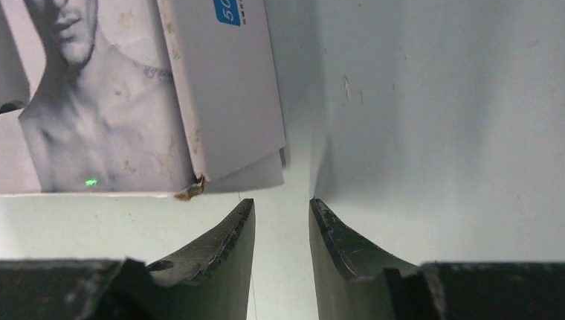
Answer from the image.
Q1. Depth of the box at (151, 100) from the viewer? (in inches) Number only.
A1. 4.0

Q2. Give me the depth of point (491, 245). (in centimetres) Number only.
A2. 12.3

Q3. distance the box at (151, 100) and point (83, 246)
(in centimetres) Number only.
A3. 21.9

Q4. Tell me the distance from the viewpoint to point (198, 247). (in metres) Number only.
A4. 0.088

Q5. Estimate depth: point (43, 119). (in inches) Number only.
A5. 5.1

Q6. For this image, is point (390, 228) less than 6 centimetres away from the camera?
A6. Nope.

